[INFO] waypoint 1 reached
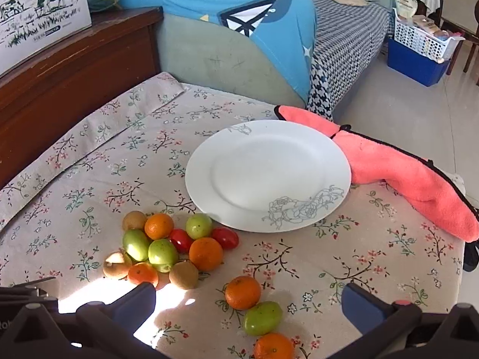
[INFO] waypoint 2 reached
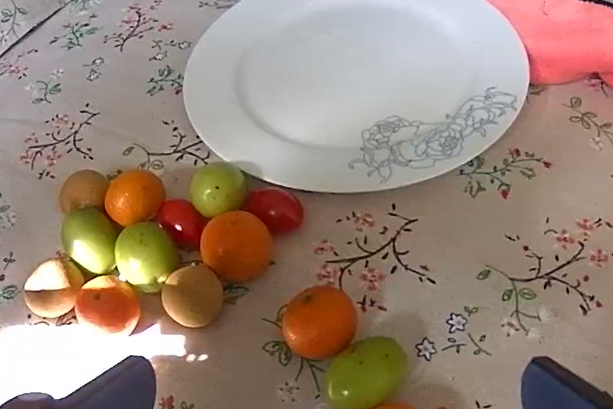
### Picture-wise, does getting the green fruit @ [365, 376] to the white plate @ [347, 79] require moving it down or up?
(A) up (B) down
A

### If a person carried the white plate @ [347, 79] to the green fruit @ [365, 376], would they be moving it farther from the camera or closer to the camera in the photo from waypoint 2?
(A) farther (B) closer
B

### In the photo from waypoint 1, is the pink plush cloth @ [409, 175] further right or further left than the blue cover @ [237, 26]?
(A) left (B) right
B

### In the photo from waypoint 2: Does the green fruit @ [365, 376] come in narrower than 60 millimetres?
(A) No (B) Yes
B

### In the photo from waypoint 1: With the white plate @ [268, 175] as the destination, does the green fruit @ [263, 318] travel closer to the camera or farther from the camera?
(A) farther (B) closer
A

